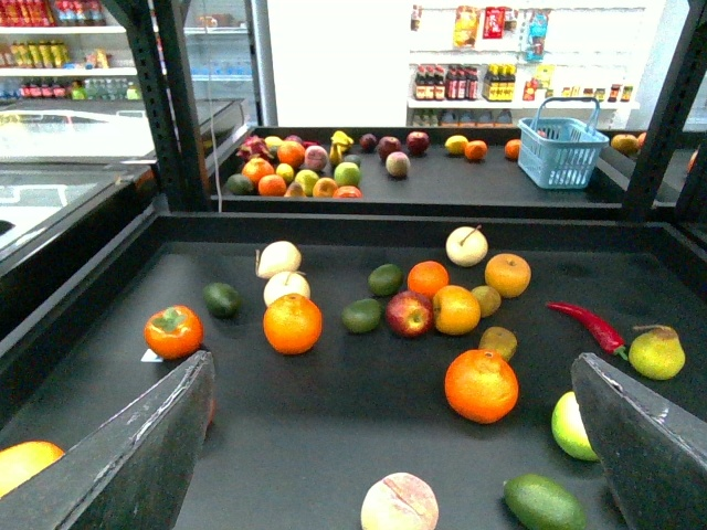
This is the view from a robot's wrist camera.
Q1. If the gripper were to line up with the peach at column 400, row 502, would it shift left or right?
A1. Easy: right.

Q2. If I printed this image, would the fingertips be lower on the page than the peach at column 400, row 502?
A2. No.

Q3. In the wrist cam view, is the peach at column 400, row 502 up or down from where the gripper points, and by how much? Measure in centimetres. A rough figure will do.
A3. About 37cm down.

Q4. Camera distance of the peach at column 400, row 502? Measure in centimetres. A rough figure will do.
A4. Its depth is about 46cm.

